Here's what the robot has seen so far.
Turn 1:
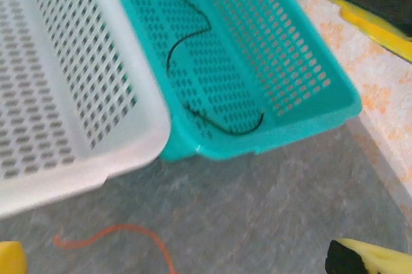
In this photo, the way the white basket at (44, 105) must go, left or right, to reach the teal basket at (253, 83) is right.
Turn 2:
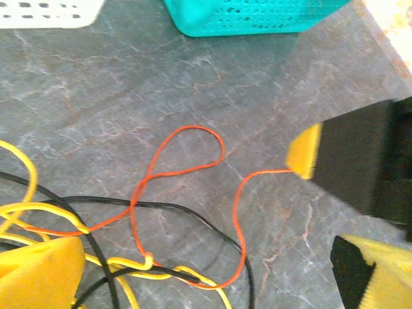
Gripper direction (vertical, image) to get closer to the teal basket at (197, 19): up.
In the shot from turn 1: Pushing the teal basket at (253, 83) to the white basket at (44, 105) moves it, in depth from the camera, closer
